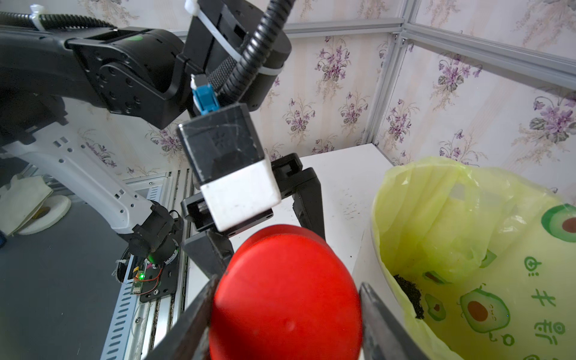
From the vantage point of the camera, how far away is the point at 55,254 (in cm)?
50.5

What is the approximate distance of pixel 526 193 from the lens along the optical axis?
261mm

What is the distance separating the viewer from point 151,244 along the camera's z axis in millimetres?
419

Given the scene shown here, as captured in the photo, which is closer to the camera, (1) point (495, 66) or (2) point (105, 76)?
(2) point (105, 76)

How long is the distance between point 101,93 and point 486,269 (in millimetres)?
526

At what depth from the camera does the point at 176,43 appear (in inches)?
7.65

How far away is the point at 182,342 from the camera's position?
6.5 centimetres

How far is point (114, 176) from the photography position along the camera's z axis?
1.210 ft

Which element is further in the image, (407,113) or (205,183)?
(407,113)

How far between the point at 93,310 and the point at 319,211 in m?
0.554

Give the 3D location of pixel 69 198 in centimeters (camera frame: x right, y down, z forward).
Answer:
(-68.3, 5.7, 62.4)

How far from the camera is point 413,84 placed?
648 millimetres

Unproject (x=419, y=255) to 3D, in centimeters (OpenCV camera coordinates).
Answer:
(23.9, 13.1, 37.2)

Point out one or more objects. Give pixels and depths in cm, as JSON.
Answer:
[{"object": "lid", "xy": [286, 290], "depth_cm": 8.1}]

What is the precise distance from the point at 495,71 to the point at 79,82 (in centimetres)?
71.9

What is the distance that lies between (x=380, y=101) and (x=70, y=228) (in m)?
1.051

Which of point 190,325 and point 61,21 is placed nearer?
point 190,325

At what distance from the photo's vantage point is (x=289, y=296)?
8.1 cm
